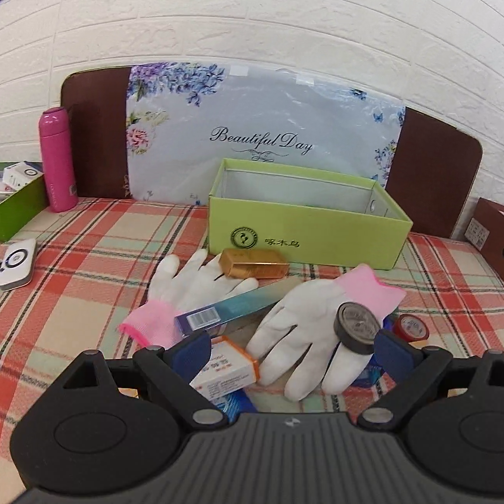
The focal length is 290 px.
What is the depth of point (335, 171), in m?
0.495
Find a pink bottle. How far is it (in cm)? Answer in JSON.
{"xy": [57, 159], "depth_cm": 36.1}
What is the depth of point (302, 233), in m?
0.376
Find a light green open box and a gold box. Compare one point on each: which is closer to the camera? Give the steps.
Light green open box: pixel (308, 233), depth ≈ 37.5 cm
Gold box: pixel (253, 263), depth ≈ 34.0 cm
Comparison: 34.0 < 37.5
Closer: gold box
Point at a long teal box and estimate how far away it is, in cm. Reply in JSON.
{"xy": [234, 308], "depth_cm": 26.8}
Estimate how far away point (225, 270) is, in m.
0.334
